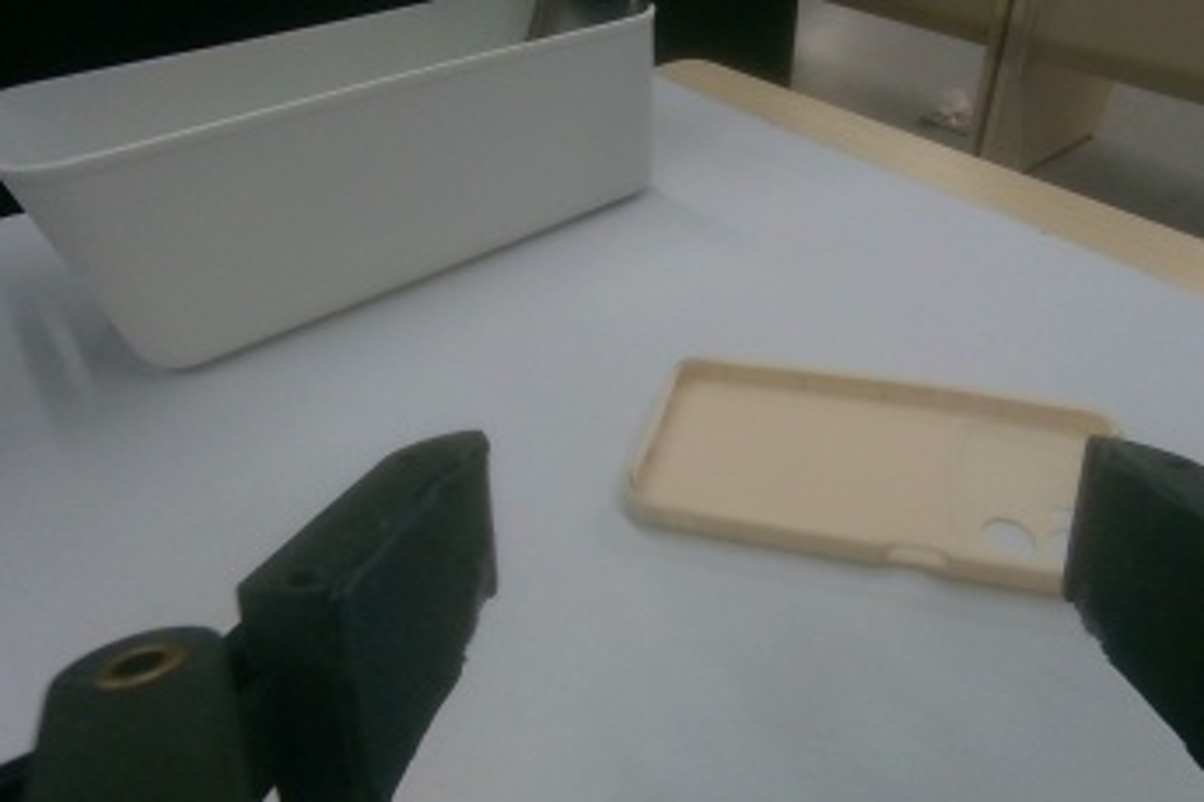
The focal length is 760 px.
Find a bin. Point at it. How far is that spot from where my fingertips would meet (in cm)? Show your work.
Where the fingertips would meet: at (773, 463), depth ~ 11.2 cm
Bin: at (320, 194), depth ~ 30.9 cm
Forward = object depth - fingertip depth = 30.9 - 11.2 = 19.7 cm
Right of the fingertips ~ -16.9 cm
Down from the fingertips ~ -9.8 cm
Distance = sqrt(forward**2 + right**2 + down**2) = sqrt(19.7**2 + (-16.9)**2 + (-9.8)**2) = 27.7 cm
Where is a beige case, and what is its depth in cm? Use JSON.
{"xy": [848, 464], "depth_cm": 27.5}
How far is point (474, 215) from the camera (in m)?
0.361
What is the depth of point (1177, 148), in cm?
205.0
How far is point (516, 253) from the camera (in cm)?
38.4
